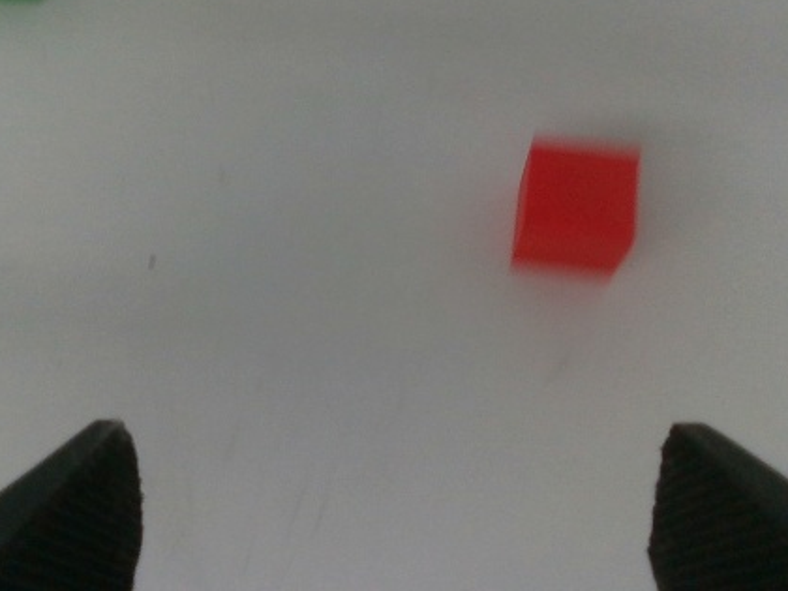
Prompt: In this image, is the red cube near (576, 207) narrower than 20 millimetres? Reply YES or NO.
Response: NO.

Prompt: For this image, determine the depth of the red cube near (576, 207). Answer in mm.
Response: 378 millimetres.

